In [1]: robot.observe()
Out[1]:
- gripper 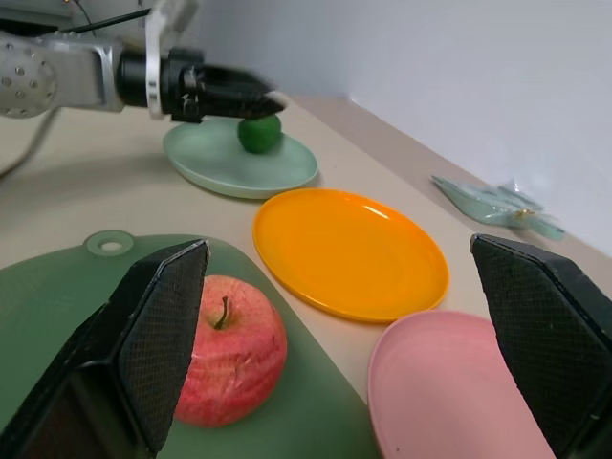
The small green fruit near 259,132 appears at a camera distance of 496mm.
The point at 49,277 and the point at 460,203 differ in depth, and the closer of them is the point at 49,277.
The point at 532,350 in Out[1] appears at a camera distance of 75mm.
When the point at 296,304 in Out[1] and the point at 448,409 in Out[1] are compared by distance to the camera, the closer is the point at 448,409 in Out[1].
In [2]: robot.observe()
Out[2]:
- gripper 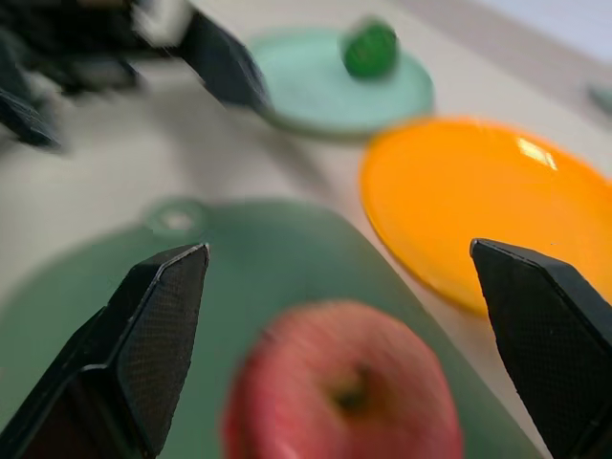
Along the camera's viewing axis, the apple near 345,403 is 110mm out.
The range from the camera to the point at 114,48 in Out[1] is 315mm.
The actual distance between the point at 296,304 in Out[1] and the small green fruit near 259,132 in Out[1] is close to 269mm.
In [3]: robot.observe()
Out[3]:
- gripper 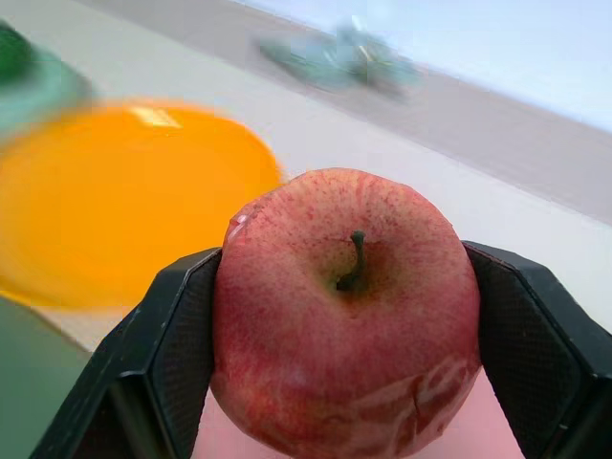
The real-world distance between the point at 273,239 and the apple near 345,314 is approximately 23mm.
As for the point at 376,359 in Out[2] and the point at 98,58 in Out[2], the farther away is the point at 98,58 in Out[2].
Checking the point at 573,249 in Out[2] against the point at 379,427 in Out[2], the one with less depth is the point at 379,427 in Out[2].
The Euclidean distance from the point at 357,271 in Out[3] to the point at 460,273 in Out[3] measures 22mm.
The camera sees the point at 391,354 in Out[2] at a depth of 119mm.
